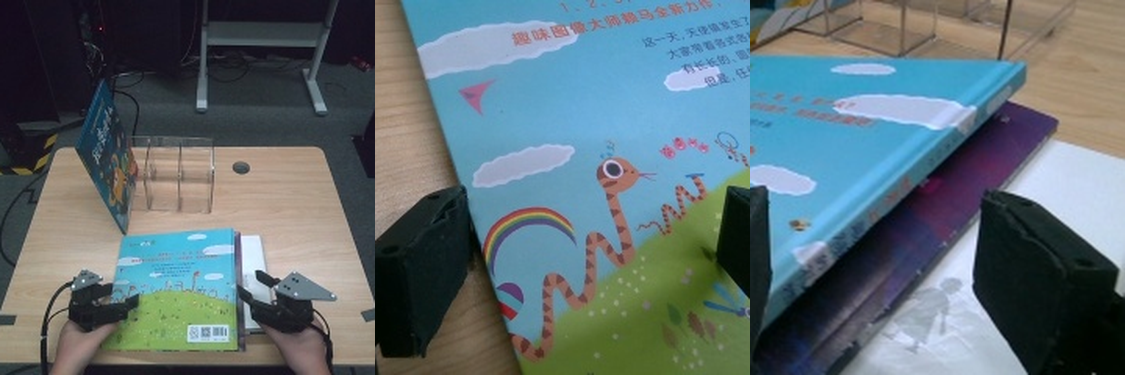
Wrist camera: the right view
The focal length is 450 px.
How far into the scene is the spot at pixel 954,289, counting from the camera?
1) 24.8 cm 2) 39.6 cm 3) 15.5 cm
3

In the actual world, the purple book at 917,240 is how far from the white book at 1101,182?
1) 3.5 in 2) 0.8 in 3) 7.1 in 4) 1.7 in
1

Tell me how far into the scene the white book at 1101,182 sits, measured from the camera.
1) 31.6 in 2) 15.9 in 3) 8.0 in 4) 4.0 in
3

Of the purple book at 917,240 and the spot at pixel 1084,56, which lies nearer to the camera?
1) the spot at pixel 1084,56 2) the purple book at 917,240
2

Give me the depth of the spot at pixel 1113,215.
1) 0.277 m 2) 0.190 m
2

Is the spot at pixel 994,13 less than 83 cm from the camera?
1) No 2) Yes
2

